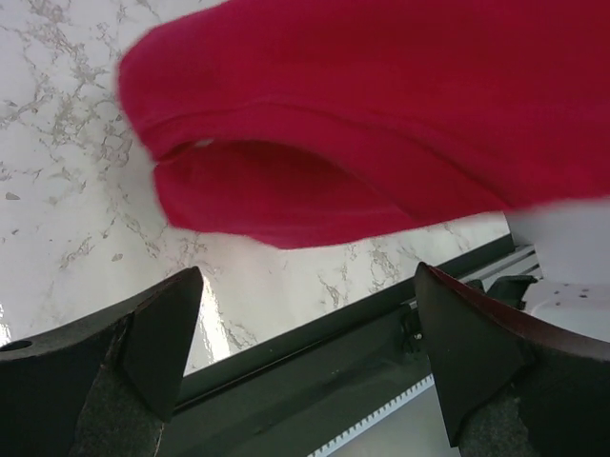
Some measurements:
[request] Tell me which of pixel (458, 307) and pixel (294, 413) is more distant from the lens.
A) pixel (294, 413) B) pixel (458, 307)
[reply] A
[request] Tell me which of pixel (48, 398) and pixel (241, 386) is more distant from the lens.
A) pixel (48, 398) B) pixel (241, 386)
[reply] B
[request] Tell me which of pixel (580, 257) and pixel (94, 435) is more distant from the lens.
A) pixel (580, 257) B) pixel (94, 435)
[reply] A
